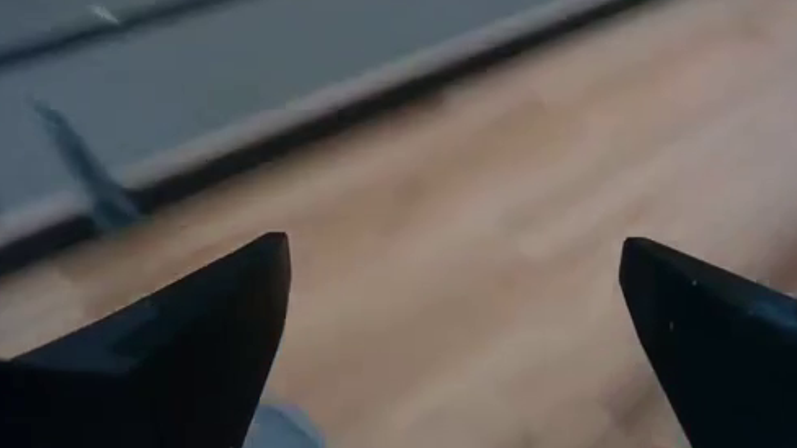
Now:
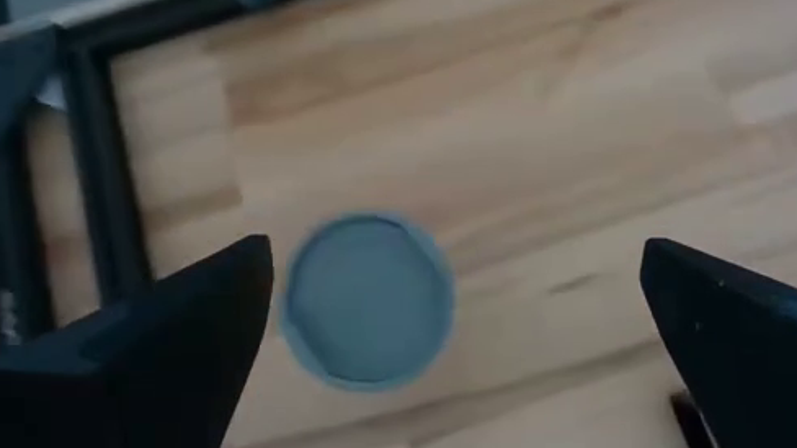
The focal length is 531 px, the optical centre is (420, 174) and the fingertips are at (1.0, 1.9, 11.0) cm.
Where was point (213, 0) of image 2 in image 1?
[67, 230]
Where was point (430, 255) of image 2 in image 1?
[303, 428]
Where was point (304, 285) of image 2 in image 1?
out of view
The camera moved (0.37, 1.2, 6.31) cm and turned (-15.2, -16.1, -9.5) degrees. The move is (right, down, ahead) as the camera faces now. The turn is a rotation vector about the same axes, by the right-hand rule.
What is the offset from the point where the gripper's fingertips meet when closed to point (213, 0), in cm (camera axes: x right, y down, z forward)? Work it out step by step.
Same point in image 1: (67, 230)
Lens distortion: small
Without the rotation = (67, 230) rotated by (15.2, 16.1, 9.5) degrees = (255, 48)
Disparity in y = 48 − 0 = 48 px
Pixels from centre = 48 − 174 = -126 px
Depth = (focal length × move down − pixels from centre × move ahead) / disparity = (531 × 1.2 − (-126) × 6.31) / 48 = (637.2 − (-795.06)) / 48 = 1432.26 / 48 = 29.8 cm
Right of the camera = (x − centre x) × depth / focal length = (213 − 420) × 29.8 / 531 = -11.6 cm
Down from the camera = (y − centre y) × depth / focal length = (0 − 174) × 29.8 / 531 = -9.8 cm
Offset = (right, down, depth) − fingertips = (-11.6, -9.8, 29.8) − (1.0, 1.9, 11.0) = (-12.6, -11.7, 18.8) cm
Would closing now pinch that exact spot? no
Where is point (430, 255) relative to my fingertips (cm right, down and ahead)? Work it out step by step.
Same point in image 1: (303, 428)
Lens distortion: small
Without the rotation = (303, 428) rotated by (15.2, 16.1, 9.5) degrees = (432, 258)
Disparity in y = 258 − 255 = 3 px, too small to triangulate
Depth ≈ 19.0 cm
Right of the camera = (x − centre x) × depth / focal length = (430 − 420) × 19.0 / 531 = 0.4 cm
Down from the camera = (y − centre y) × depth / focal length = (255 − 174) × 19.0 / 531 = 2.9 cm
Offset = (right, down, depth) − fingertips = (0.4, 2.9, 19.0) − (1.0, 1.9, 11.0) = (-0.6, 1.0, 8.0) cm
Would closing now pinch that exact spot? no
